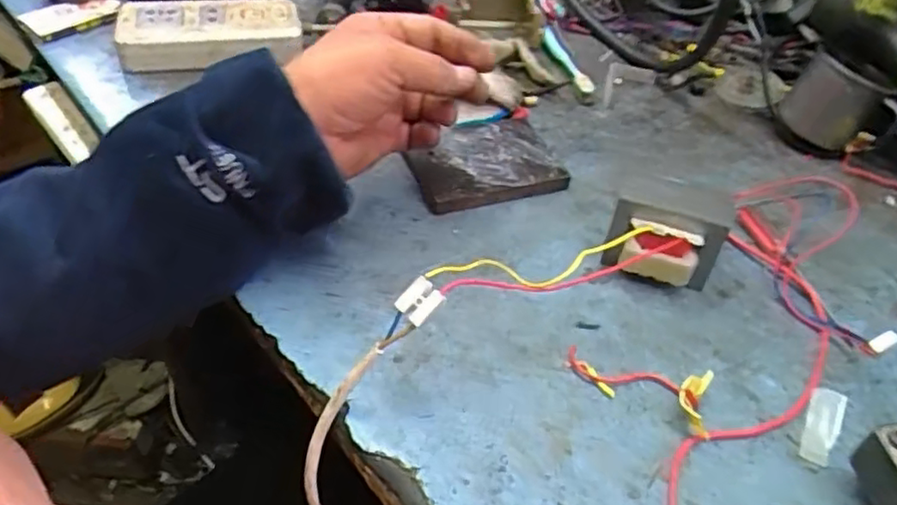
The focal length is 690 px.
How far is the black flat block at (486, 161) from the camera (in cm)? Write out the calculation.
Edges: (414, 177), (549, 150)
Real span ≈ 10.1 cm
Apparent span = √((549 - 414)² + (177 - 150)²) = 138 px
Depth = focal length · real span / apparent span = 690 · 10.1 / 138 = 50.5 cm
